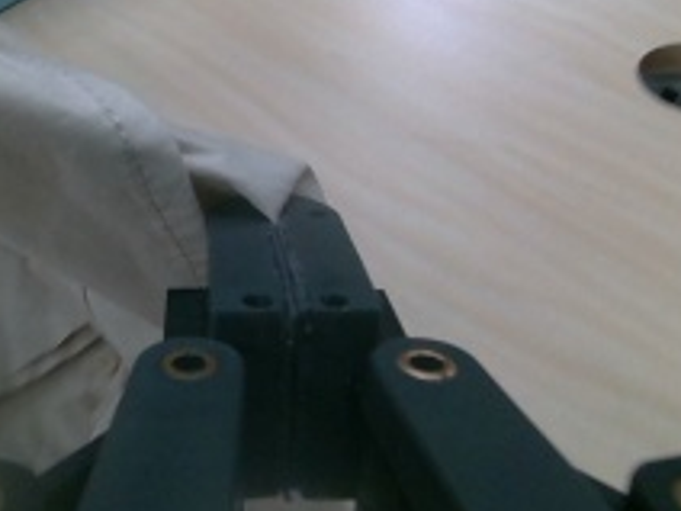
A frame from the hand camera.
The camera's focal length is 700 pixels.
(1) Distance of the surface at x=570, y=255 from camera < 6.1in? (Y/N)
Solution: N
(2) I'm trying to figure out how much farther back the surface at x=210, y=72 is than the surface at x=470, y=374. Any idea? I need it in inches.
Solution: about 10.6in
(3) More than 9in between the camera and the surface at x=53, y=8? (Y/N)
Solution: Y
(4) What is the depth value of the surface at x=53, y=355? I need it in inches.
Solution: about 9.8in
(5) How far off is the surface at x=605, y=258 from whoever took this picture? I need it in inches.
Solution: about 10.8in
(6) what is distance of the surface at x=518, y=429 to the camera
I need it in inches.
Solution: about 2.7in
(7) Distance from the surface at x=210, y=72 to the surface at x=570, y=255? I need it in inches.
Solution: about 7.4in
(8) Quick check: how far is the surface at x=53, y=8 from the surface at x=53, y=355? I need it in inches.
Solution: about 9.6in
